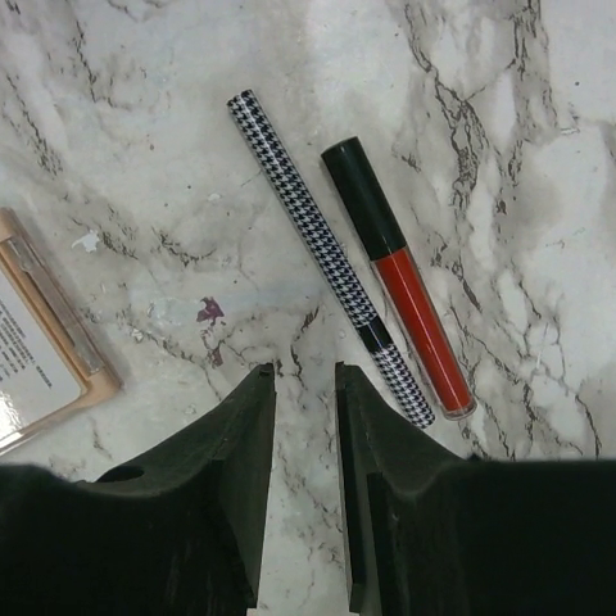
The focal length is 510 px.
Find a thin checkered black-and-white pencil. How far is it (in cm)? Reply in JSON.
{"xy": [253, 122], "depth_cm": 15.7}
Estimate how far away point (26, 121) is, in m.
0.157
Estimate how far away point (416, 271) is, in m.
0.169
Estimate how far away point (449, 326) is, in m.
0.185
